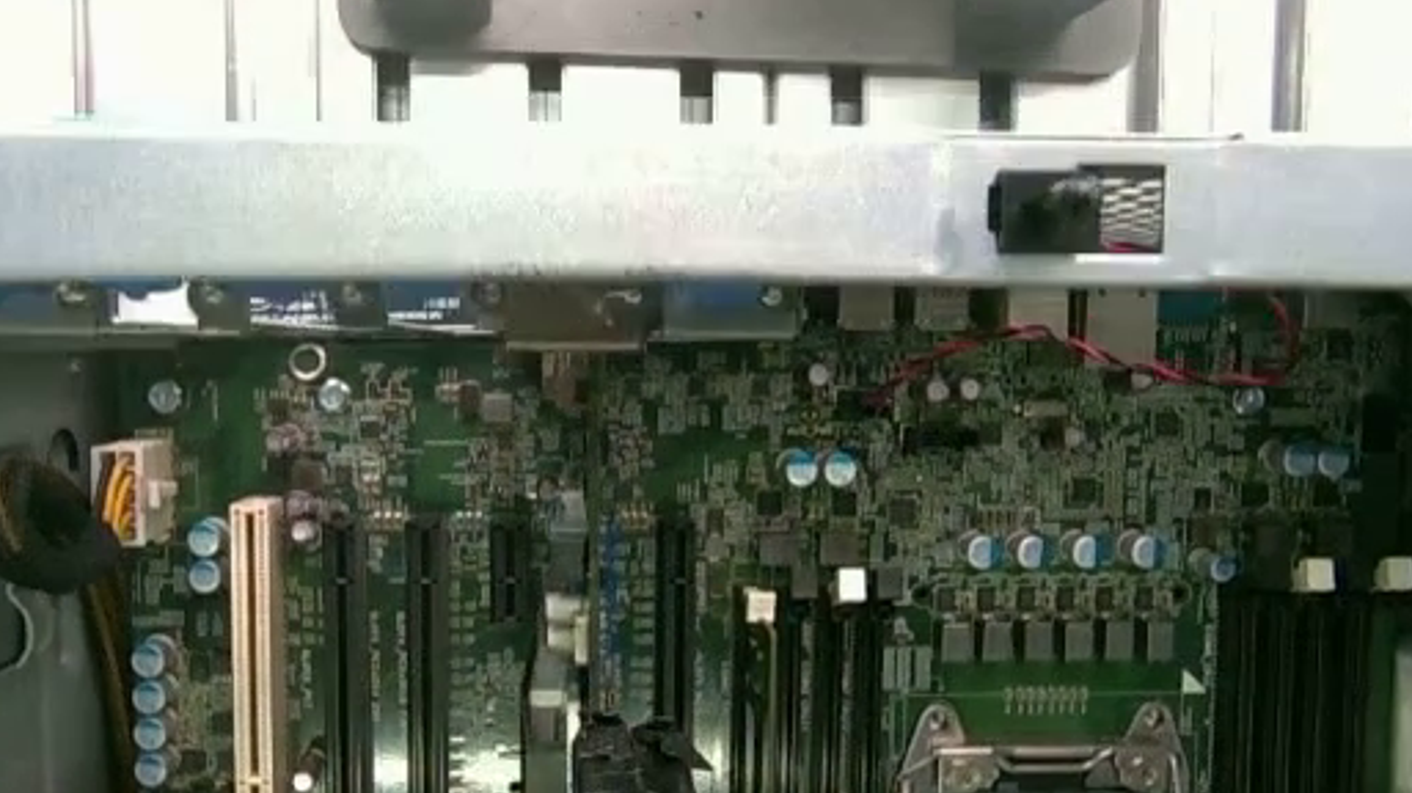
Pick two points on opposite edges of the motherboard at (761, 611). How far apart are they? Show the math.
Physical size ≈ 27.6 cm
Edges: (133, 605), (1223, 616)
Apparent size = √((1223 - 133)² + (616 - 605)²) = 1090 px
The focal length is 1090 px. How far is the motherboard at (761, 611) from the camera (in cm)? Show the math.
Distance = focal length · physical size / apparent size = 1090 · 27.6 / 1090 = 27.6 cm
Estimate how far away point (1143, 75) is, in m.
0.29
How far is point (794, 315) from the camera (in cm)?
16.0
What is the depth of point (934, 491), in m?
0.27
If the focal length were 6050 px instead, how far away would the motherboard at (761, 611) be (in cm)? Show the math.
Distance = focal length · physical size / apparent size = 6050 · 27.6 / 1090 = 153.2 cm
